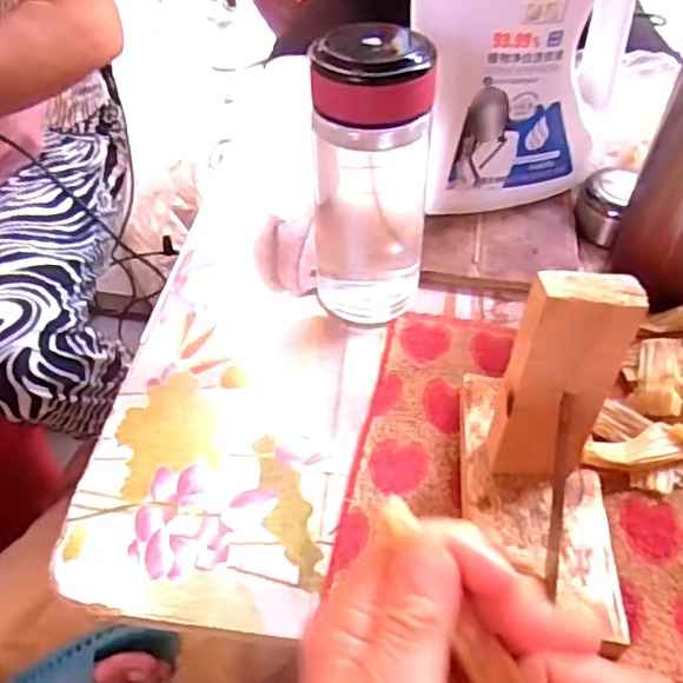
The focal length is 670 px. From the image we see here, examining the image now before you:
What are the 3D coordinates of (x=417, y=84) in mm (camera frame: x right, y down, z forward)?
(40, -136, 358)

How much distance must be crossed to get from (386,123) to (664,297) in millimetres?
228

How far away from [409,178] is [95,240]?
1.385 ft

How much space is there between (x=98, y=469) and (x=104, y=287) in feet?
2.124

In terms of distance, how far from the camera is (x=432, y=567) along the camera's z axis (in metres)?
0.209

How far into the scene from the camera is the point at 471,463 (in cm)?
36.0

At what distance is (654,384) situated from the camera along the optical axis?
0.397 metres

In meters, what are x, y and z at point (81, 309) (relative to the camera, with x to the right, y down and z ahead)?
(-0.252, -0.031, 0.655)

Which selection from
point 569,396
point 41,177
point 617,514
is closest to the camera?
point 569,396

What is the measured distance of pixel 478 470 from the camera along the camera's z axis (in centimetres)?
35.5

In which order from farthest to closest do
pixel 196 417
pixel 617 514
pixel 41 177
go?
pixel 41 177 > pixel 196 417 > pixel 617 514

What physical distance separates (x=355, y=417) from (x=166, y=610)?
0.148 meters

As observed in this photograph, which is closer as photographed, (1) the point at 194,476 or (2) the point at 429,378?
(1) the point at 194,476

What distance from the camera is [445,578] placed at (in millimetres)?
209

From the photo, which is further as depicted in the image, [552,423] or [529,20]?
[529,20]

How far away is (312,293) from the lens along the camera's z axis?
47.5 centimetres

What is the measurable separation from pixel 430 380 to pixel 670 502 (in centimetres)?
14.7

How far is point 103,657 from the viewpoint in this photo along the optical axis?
1.588ft

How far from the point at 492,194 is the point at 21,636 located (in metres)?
0.526

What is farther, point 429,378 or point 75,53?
point 75,53

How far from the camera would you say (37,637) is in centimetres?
57.0

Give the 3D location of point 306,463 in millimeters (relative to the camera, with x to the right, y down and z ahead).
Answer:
(-20, 69, 382)

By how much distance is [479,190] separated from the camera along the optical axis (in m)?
0.493
